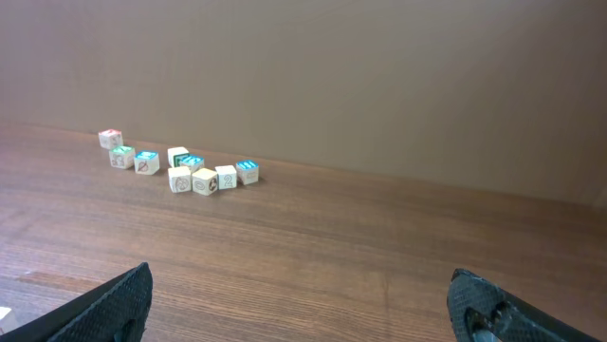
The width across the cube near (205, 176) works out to 38 mm.
